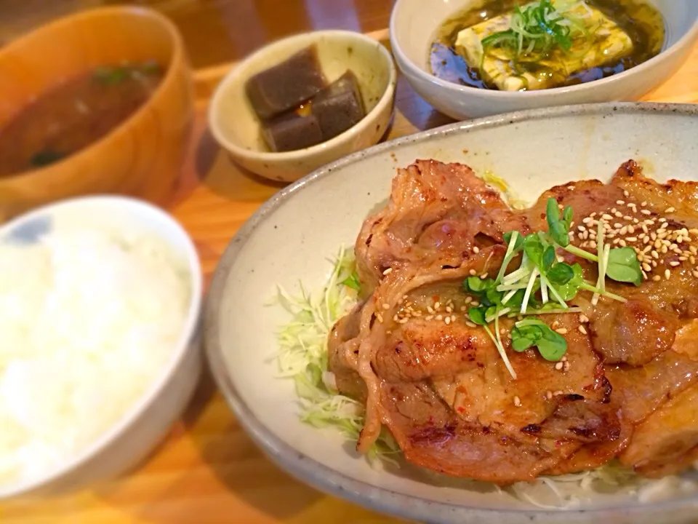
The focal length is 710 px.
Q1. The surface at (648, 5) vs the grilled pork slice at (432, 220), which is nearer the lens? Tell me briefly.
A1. That's the grilled pork slice at (432, 220).

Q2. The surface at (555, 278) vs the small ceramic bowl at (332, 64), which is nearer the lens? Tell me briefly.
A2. That's the surface at (555, 278).

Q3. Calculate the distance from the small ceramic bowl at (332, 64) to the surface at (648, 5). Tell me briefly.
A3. Close to 15.7 centimetres.

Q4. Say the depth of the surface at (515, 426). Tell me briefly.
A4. Maybe 22.7 centimetres.

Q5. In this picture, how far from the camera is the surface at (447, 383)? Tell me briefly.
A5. Close to 23.7 centimetres.

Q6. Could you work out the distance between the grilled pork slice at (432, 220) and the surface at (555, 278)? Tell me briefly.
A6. Just about 5.7 centimetres.

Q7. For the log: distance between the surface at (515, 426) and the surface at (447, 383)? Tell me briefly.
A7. 2.6 centimetres or so.

